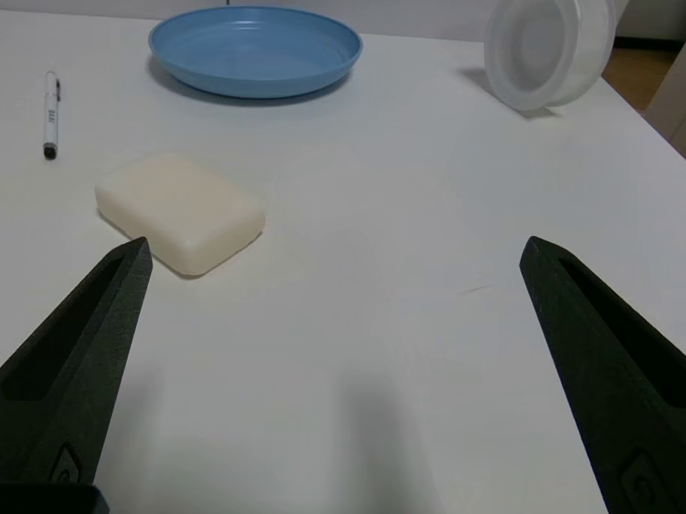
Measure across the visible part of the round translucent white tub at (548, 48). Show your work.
True size ≈ 10.4 cm
Edge pixels: (485, 55), (608, 55)
Size in pixels = 608 − 485 = 123 px
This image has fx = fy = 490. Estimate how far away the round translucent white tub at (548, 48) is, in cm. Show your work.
Distance from the camera = focal length × true size ÷ size in pixels = 490 × 10.4 ÷ 123 = 41.4 cm
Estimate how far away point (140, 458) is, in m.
0.19
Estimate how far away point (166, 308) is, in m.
0.25
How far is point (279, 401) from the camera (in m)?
0.21
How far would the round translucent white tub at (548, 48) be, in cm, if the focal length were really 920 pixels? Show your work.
Distance from the camera = focal length × true size ÷ size in pixels = 920 × 10.4 ÷ 123 = 77.8 cm
